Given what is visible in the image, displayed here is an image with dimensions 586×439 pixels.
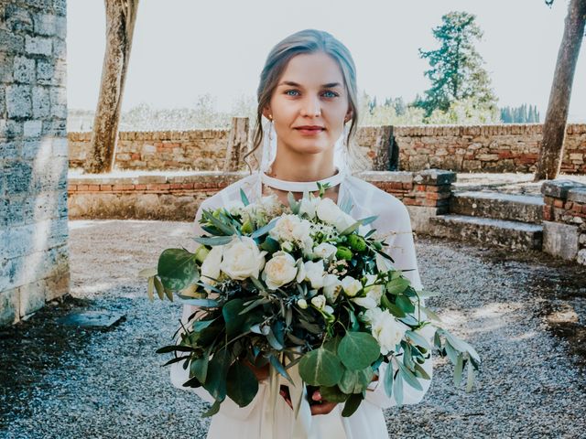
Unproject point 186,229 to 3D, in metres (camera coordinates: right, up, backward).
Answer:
(-1.61, -0.15, -9.58)

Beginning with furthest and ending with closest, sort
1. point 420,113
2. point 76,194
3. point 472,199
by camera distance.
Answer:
1. point 420,113
2. point 76,194
3. point 472,199

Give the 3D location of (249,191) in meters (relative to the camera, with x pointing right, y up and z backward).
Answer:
(-0.13, 0.08, -1.86)

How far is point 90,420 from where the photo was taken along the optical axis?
3.71m

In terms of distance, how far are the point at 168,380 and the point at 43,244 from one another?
2010 mm

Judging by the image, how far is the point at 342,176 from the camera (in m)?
1.84

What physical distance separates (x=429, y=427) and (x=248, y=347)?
2542mm

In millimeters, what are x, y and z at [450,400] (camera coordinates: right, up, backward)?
(984, -1134, -3975)

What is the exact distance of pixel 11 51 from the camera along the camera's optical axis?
16.6ft

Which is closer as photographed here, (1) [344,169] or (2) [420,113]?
(1) [344,169]

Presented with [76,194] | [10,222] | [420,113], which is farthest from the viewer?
[420,113]

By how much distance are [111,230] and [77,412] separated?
5.85 metres

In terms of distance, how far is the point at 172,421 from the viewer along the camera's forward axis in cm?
372

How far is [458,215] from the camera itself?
9156mm

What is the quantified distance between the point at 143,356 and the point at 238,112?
15.5 meters

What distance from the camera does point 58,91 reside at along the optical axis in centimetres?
557

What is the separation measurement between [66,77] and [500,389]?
14.4 feet

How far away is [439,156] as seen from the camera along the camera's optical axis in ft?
44.9

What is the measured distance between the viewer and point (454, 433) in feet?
11.6

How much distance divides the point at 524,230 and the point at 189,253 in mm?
7147

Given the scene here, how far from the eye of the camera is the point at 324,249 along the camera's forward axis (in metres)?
1.39

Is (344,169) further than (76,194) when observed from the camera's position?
No
